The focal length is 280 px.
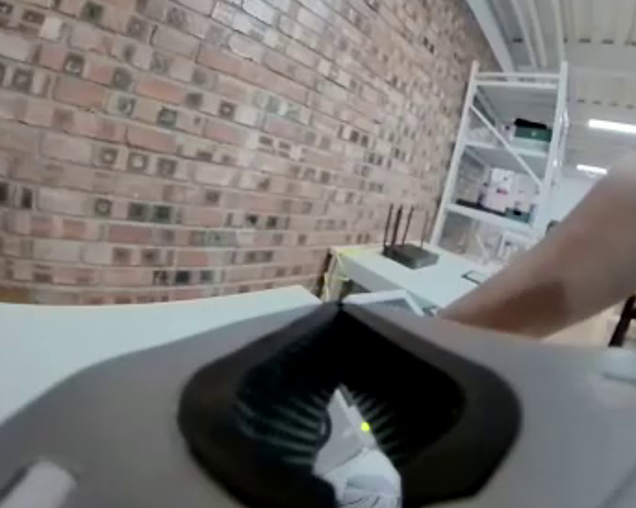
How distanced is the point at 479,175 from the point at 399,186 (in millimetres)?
1338

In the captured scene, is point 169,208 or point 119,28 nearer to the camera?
point 119,28

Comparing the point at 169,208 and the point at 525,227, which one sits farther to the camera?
the point at 525,227

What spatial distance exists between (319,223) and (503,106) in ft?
5.702

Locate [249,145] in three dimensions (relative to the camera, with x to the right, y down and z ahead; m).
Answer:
(-0.196, -0.296, 0.727)

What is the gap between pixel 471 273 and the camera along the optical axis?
119.3cm

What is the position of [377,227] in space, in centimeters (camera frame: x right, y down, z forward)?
(28.1, -12.1, 131.4)

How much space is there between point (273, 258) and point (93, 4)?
86.4 cm

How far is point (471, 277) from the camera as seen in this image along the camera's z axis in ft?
3.782

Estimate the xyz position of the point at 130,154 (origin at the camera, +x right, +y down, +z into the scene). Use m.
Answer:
(-0.435, -0.202, 0.544)

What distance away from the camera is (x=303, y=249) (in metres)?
1.035

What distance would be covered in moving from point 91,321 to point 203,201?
1.367 ft

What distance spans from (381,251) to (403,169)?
1.391 feet

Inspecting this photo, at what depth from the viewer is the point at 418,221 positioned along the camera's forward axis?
1592 mm

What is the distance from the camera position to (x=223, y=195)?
2.430 ft

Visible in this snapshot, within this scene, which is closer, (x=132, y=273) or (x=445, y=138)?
(x=132, y=273)

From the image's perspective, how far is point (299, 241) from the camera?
1008 mm

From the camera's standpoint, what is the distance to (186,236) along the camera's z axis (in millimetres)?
720

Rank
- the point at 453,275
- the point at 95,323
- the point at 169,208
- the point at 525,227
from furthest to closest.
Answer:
1. the point at 525,227
2. the point at 453,275
3. the point at 169,208
4. the point at 95,323

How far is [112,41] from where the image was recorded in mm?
398

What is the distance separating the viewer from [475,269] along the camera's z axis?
4.155 ft

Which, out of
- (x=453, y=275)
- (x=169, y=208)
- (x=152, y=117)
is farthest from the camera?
(x=453, y=275)

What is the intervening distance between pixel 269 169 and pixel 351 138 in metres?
0.371
